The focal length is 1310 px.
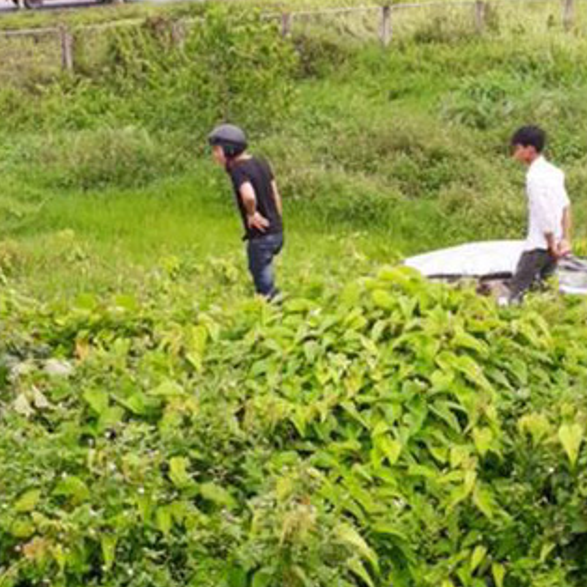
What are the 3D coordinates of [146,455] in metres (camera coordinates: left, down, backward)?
(0.57, 0.63, -5.15)

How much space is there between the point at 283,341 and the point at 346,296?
0.42m

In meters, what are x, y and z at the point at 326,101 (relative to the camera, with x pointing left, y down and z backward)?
(-0.44, -2.56, -17.74)

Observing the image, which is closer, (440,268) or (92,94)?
(440,268)

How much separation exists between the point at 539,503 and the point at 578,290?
3.07 m

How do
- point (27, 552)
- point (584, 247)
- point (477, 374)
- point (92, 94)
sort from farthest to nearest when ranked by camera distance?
point (92, 94) → point (584, 247) → point (477, 374) → point (27, 552)

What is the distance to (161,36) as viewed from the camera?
63.7ft

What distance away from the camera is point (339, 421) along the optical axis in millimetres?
5451

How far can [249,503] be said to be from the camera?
4802 millimetres

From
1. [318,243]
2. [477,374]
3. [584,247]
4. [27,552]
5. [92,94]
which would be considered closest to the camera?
[27,552]

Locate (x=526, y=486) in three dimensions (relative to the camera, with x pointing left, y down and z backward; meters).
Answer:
(-0.93, 0.77, -5.16)

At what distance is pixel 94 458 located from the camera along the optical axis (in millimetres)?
5089

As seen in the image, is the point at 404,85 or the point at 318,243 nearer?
the point at 318,243

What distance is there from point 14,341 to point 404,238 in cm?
612

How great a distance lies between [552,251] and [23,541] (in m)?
3.95

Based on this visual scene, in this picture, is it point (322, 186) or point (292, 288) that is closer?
point (292, 288)

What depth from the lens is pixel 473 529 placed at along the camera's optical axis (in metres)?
5.19

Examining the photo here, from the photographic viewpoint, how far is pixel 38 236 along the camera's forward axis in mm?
12318

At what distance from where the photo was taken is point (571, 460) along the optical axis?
16.4ft

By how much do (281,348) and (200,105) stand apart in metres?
9.77

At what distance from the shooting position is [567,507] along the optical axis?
4.99 m

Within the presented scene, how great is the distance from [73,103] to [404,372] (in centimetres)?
1288

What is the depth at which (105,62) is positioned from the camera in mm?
19030
